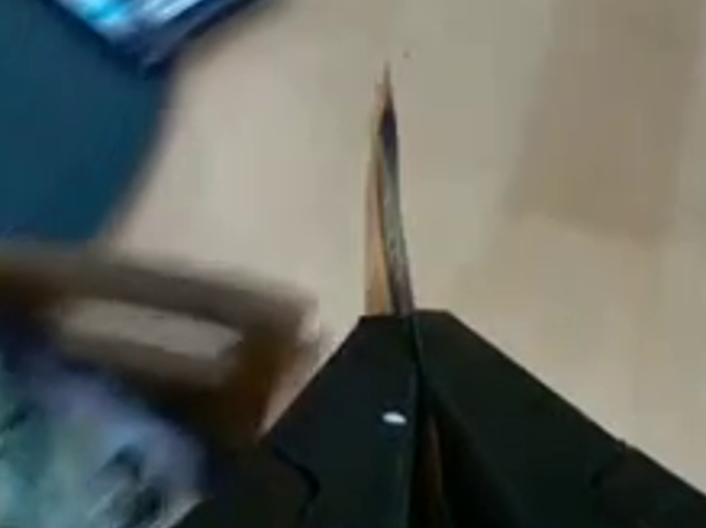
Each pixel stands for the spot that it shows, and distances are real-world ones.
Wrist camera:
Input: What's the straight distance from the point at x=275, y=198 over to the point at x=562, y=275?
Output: My estimate is 8 centimeters.
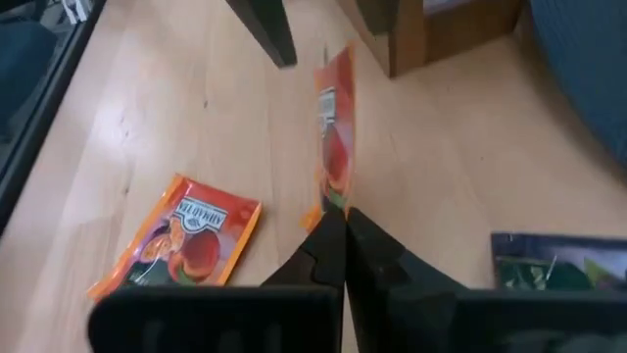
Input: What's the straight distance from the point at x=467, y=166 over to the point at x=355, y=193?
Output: My estimate is 5 centimeters.
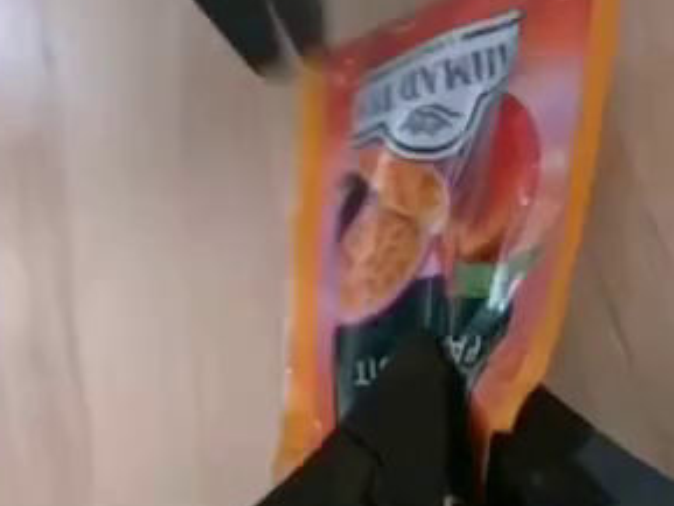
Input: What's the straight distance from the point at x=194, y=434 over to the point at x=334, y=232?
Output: My estimate is 4 centimeters.
